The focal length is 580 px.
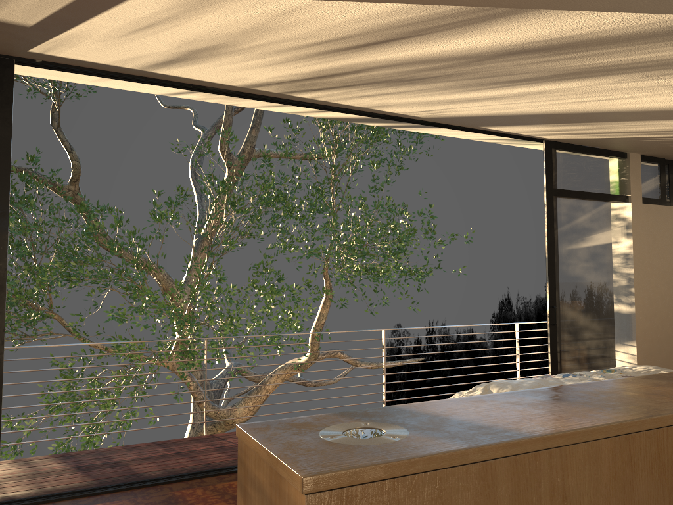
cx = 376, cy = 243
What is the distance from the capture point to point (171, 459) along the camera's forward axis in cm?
397

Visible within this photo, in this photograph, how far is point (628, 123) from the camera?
13.2ft

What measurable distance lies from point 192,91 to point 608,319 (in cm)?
413

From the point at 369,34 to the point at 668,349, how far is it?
488 centimetres

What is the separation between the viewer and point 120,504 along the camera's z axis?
3191 mm

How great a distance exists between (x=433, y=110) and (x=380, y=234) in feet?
13.0

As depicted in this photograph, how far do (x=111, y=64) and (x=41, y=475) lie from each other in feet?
8.47

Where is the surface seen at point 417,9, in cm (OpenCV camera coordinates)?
(14, -81, 201)

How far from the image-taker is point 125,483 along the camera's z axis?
349 cm

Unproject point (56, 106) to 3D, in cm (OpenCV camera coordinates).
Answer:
(-533, -227, 964)

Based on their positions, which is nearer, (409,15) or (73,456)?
(409,15)

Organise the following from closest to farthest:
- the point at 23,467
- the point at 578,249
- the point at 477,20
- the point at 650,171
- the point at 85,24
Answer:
the point at 477,20 < the point at 85,24 < the point at 23,467 < the point at 578,249 < the point at 650,171

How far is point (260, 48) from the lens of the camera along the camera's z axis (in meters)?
2.70

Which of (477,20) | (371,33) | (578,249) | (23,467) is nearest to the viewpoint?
(477,20)

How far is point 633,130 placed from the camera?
4.32m

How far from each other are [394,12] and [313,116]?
2.91 m

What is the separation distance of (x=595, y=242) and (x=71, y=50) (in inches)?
176

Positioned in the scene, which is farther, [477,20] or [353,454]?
[477,20]

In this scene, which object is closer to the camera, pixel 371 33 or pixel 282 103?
pixel 371 33

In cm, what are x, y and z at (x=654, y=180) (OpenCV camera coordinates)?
(282, -64, 589)

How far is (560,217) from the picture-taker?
5.23m

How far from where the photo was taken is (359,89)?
350 cm

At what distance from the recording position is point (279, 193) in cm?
821
